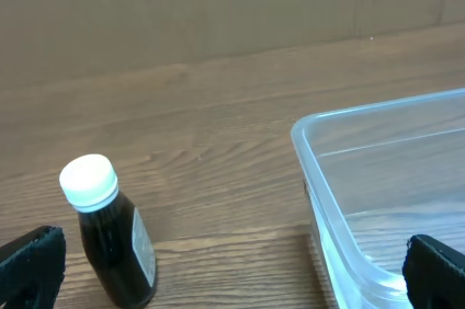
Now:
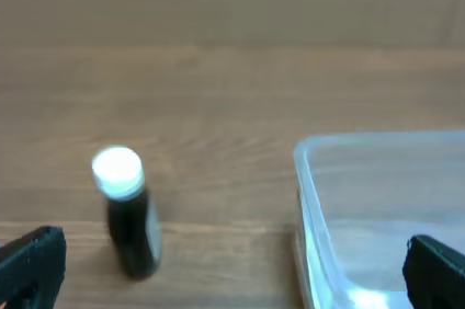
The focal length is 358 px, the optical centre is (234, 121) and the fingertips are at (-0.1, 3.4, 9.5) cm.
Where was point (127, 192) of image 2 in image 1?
[102, 203]
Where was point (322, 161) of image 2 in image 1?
[326, 141]
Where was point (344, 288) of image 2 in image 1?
[375, 278]
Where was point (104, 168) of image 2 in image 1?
[72, 178]
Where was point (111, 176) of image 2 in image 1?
[81, 187]
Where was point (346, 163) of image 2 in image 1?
[353, 140]
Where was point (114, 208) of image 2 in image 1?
[88, 224]
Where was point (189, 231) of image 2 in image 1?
[188, 249]
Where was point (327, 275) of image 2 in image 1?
[351, 269]
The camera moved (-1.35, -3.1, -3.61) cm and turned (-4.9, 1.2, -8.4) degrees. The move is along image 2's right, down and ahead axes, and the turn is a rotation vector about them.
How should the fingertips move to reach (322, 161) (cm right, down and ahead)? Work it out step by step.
In image 1: (326, 141)
Lens distortion: small
Without the rotation = (326, 141) rotated by (4.9, -1.2, 8.4) degrees = (316, 123)
Disparity in y = 123 − 161 = -38 px
Pixels from centre = 123 − 121 = 2 px
Depth = (focal length × move down − pixels from centre × move ahead) / disparity = (358 × (-3.1) − 2 × (-3.61)) / (-38) = (-1109.8 − (-7.22)) / (-38) = -1102.58 / (-38) = 29.0 cm
Right of the camera = (x − centre x) × depth / focal length = (322 − 234) × 29.0 / 358 = 7.1 cm
Down from the camera = (y − centre y) × depth / focal length = (161 − 121) × 29.0 / 358 = 3.2 cm
Offset = (right, down, depth) − fingertips = (7.1, 3.2, 29.0) − (-0.1, 3.4, 9.5) = (7.2, -0.2, 19.5) cm
Between the fingers? no
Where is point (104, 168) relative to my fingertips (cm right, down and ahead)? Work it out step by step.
In image 1: (72, 178)
Lens distortion: small
Without the rotation = (72, 178) rotated by (4.9, -1.2, 8.4) degrees = (60, 123)
Disparity in y = 123 − 168 = -45 px
Pixels from centre = 123 − 121 = 2 px
Depth = (focal length × move down − pixels from centre × move ahead) / disparity = (358 × (-3.1) − 2 × (-3.61)) / (-45) = (-1109.8 − (-7.22)) / (-45) = -1102.58 / (-45) = 24.5 cm
Right of the camera = (x − centre x) × depth / focal length = (104 − 234) × 24.5 / 358 = -8.9 cm
Down from the camera = (y − centre y) × depth / focal length = (168 − 121) × 24.5 / 358 = 3.2 cm
Offset = (right, down, depth) − fingertips = (-8.9, 3.2, 24.5) − (-0.1, 3.4, 9.5) = (-8.8, -0.2, 15.0) cm
Between the fingers? no
